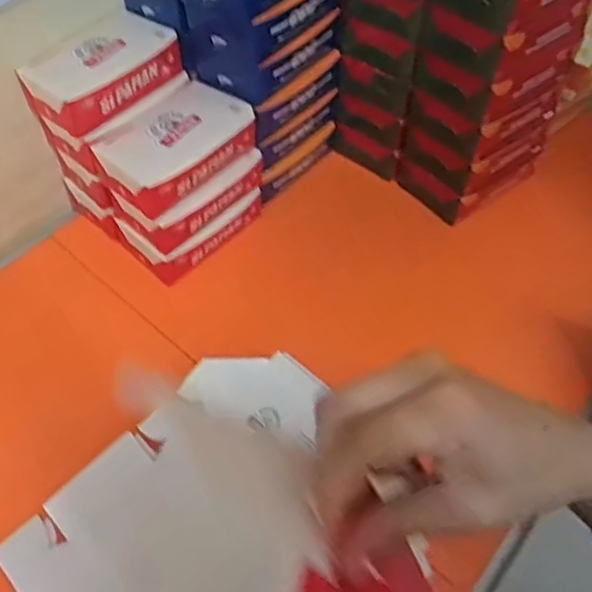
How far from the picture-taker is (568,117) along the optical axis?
2.964ft

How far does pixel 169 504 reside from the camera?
0.652 metres

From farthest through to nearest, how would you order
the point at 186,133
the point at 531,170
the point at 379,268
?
the point at 379,268 → the point at 531,170 → the point at 186,133

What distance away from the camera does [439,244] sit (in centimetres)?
93.2

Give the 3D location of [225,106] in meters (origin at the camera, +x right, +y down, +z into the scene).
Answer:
(-0.088, -0.237, 0.755)

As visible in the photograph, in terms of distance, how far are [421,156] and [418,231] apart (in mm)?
120

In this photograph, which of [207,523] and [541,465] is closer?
[541,465]

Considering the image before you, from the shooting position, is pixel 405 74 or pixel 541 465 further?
pixel 405 74

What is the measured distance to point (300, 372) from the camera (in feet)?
2.329

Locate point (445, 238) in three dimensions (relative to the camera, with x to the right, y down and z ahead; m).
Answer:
(0.211, -0.086, 0.920)

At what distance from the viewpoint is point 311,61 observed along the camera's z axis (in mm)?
802

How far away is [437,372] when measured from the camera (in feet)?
0.882

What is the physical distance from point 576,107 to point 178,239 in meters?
0.587

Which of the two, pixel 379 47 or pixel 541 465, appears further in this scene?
pixel 379 47

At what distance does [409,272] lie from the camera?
98.6 cm

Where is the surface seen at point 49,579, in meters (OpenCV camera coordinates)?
(-0.233, 0.261, 0.605)

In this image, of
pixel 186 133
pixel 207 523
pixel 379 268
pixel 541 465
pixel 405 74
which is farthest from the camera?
pixel 379 268

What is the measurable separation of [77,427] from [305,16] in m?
0.716

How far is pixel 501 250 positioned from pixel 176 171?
44.1cm

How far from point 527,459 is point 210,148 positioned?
1.852 feet

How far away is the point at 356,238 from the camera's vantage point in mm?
1035

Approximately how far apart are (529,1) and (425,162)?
27.4cm

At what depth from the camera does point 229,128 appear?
749mm
